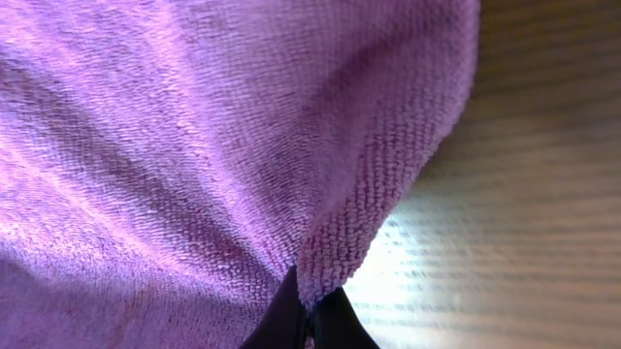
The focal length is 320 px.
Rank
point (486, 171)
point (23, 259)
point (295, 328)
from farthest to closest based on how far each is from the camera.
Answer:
point (23, 259)
point (486, 171)
point (295, 328)

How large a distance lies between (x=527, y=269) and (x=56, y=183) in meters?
0.181

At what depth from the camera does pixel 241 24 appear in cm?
9.0

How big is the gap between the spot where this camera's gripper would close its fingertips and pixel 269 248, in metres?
0.026

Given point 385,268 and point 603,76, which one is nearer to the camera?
point 603,76

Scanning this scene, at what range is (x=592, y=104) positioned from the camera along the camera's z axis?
76mm

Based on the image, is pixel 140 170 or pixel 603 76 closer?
pixel 603 76

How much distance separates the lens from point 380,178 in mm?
87

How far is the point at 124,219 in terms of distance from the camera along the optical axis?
12.8 cm

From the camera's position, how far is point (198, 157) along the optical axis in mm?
112

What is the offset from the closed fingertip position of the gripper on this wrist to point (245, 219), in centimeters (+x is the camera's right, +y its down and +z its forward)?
(-2.3, -1.8, 2.2)

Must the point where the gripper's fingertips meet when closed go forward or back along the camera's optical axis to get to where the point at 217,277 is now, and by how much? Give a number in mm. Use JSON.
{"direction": "forward", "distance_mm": 36}

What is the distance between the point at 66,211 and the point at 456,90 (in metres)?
0.161

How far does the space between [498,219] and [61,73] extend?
0.156 meters

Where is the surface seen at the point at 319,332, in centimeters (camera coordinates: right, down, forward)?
(0.2, 3.1, 6.2)

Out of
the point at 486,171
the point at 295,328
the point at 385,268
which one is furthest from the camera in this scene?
the point at 385,268

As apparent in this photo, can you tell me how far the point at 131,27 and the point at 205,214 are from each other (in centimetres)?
6.8

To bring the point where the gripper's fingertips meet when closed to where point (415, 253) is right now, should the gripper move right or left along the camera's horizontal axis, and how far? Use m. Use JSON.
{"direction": "right", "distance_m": 0.036}

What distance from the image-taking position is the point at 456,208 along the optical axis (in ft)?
0.312

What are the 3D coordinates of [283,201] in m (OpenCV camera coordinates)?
(-0.008, 0.010, 0.108)

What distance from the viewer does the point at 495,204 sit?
0.092 m

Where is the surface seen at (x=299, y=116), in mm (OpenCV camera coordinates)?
(-3, -17, 97)

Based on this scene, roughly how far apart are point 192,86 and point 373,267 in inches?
3.42

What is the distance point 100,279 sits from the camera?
15.8 centimetres

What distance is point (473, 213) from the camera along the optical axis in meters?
0.095

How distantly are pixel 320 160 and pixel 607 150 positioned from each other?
74mm

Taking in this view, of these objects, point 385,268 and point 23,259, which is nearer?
point 385,268
